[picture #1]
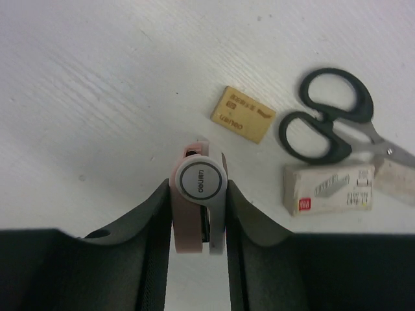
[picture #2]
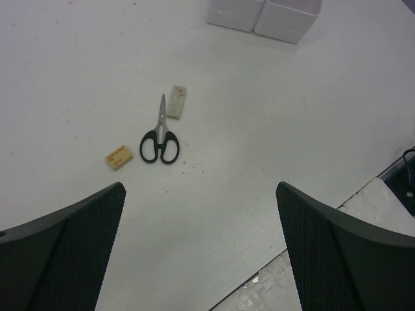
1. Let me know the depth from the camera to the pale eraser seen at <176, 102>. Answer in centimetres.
39.7cm
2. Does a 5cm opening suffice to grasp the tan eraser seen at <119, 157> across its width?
yes
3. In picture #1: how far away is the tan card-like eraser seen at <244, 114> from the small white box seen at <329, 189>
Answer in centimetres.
7.2cm
